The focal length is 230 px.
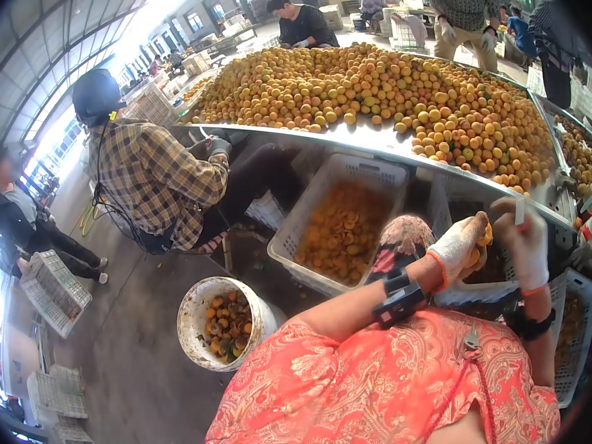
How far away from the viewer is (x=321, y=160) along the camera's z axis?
1137 mm

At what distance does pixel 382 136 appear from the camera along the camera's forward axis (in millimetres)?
855

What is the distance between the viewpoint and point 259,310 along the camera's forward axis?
62.6cm

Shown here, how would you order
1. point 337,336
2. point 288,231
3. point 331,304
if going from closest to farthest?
point 337,336 → point 331,304 → point 288,231

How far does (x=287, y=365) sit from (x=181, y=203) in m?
0.615

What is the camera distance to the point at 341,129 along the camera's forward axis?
2.984ft

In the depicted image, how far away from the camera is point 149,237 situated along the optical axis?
2.246 ft

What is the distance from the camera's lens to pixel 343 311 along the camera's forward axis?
0.960ft

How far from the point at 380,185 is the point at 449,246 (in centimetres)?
72.3

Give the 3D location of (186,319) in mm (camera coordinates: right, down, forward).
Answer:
(-380, 347, 680)

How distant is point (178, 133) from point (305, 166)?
1127 mm

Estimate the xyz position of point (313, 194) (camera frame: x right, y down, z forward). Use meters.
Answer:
(0.069, -0.107, 0.899)

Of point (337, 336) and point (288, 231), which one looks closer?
point (337, 336)

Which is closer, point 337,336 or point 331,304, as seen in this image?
point 337,336

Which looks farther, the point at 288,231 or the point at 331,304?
the point at 288,231

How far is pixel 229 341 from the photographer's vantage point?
2.263ft

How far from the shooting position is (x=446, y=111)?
24.14 inches

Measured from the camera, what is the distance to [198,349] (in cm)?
63.9

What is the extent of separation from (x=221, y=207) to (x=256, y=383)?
0.645 metres

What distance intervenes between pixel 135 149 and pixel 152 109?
3.853 feet

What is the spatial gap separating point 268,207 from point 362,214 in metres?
0.420

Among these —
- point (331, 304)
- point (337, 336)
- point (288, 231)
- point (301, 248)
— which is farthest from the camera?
point (301, 248)

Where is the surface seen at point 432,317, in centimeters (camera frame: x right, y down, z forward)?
(18.0, 12.4, 23.8)
